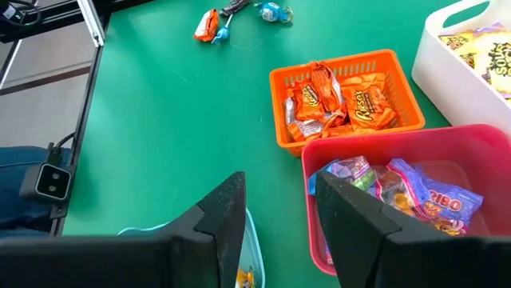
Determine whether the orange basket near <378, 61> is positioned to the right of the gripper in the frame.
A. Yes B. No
A
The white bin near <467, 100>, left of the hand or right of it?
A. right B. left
A
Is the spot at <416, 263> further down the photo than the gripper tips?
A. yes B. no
A
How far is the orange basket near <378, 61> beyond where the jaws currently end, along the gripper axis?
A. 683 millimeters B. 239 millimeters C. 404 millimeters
B
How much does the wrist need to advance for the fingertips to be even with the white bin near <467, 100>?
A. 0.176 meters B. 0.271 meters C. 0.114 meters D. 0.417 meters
A
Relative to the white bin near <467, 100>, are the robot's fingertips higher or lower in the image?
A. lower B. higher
A
